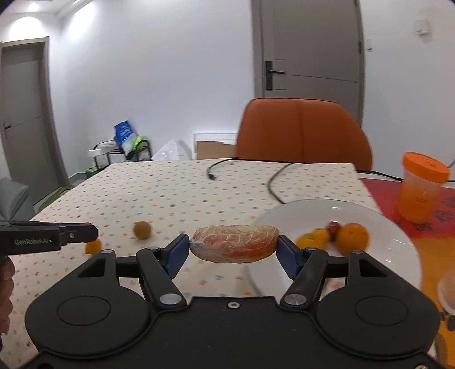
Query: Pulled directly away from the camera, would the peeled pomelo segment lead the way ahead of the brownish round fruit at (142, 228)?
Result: no
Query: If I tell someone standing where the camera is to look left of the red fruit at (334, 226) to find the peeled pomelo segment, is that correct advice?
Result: yes
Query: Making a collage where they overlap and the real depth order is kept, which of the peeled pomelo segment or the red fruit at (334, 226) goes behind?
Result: the red fruit
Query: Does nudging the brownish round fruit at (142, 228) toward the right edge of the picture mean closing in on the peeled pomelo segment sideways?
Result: yes
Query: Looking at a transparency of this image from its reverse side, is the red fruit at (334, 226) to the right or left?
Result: left
